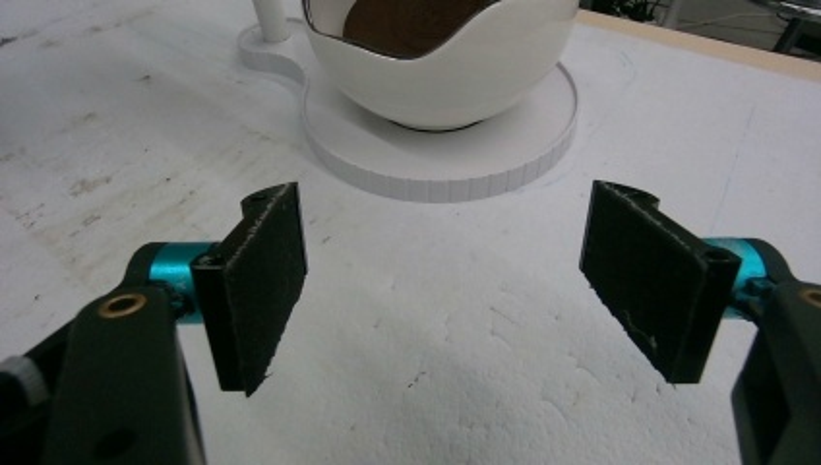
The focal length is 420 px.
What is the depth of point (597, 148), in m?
0.233
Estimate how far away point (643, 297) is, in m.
0.088
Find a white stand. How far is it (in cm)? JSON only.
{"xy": [471, 163], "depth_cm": 21.1}
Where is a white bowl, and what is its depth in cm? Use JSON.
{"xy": [440, 92], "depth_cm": 18.2}
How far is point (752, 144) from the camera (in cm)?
23.0
